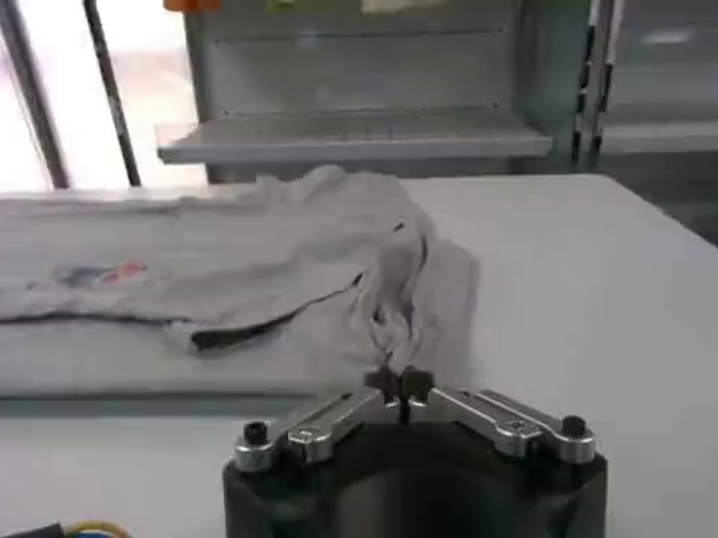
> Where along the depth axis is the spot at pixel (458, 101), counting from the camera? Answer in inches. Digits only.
55.1
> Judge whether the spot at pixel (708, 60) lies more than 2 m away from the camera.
no
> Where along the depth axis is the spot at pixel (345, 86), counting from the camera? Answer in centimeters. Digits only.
140.7
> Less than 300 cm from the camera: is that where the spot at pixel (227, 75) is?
yes
